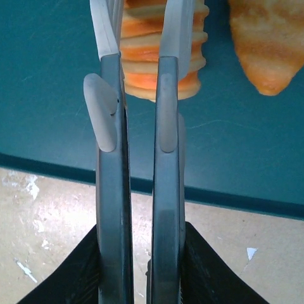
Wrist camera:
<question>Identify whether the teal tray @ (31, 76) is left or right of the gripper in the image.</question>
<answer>From what I can see, left.</answer>
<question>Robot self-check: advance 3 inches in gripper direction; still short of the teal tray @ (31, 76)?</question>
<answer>Yes.</answer>
